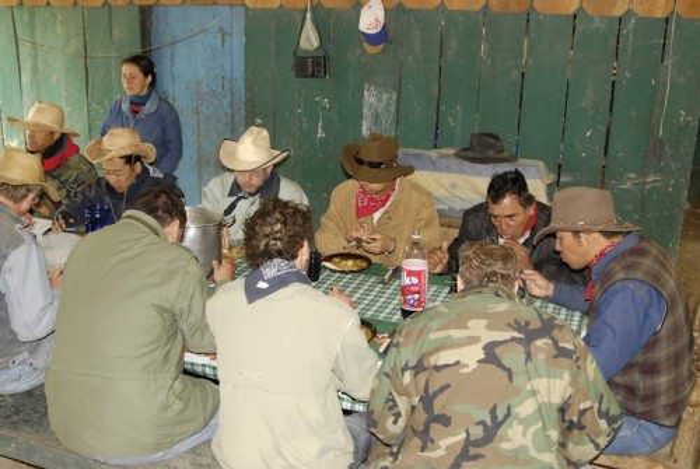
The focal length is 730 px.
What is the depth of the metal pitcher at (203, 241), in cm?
412.1
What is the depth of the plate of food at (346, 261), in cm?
466.0
